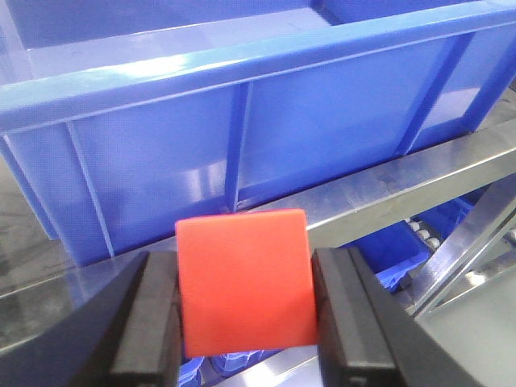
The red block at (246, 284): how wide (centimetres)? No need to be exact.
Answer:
approx. 3 centimetres
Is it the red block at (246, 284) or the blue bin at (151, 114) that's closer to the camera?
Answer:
the red block
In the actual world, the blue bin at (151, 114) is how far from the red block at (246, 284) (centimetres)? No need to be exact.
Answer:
approx. 15 centimetres
